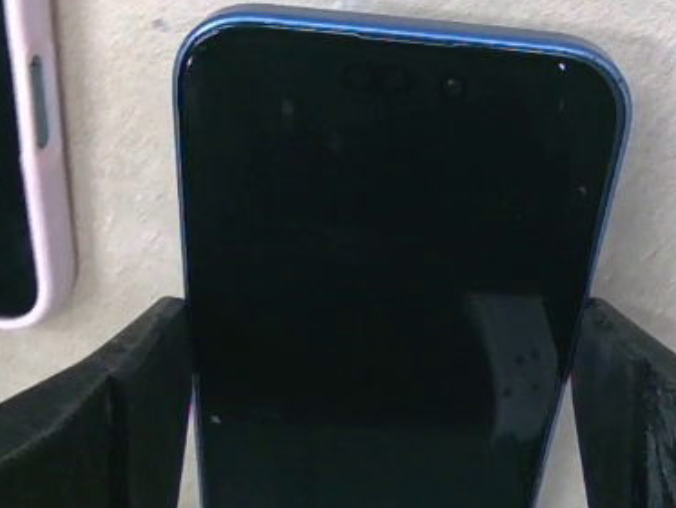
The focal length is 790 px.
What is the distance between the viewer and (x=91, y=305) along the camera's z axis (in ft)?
0.62

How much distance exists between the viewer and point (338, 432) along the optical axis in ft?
0.52

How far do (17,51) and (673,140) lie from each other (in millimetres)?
125

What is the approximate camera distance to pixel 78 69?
16.7 cm

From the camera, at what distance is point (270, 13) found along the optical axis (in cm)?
12.0

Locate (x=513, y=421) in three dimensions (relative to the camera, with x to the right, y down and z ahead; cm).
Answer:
(3.4, 3.2, 15.1)

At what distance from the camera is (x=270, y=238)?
5.41 inches

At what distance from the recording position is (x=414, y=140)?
0.411 ft

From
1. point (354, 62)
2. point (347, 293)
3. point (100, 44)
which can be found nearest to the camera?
point (354, 62)

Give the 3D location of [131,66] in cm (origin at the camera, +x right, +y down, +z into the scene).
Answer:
(-4.2, -3.8, 16.3)

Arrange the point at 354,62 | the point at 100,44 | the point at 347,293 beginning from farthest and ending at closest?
the point at 100,44, the point at 347,293, the point at 354,62

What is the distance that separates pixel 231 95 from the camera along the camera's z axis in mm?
125

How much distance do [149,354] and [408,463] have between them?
66 mm

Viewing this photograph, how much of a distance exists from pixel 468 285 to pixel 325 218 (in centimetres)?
2.8

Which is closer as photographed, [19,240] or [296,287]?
[296,287]

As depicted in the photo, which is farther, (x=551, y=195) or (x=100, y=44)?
(x=100, y=44)

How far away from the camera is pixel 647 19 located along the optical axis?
0.13 m

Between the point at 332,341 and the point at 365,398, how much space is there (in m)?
0.01

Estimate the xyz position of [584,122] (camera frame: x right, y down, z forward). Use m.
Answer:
(0.039, -0.021, 0.121)

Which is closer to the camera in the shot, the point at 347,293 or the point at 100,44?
the point at 347,293

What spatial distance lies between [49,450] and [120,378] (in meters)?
0.02

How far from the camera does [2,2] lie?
0.500 ft

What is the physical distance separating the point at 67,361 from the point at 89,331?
0.040 feet
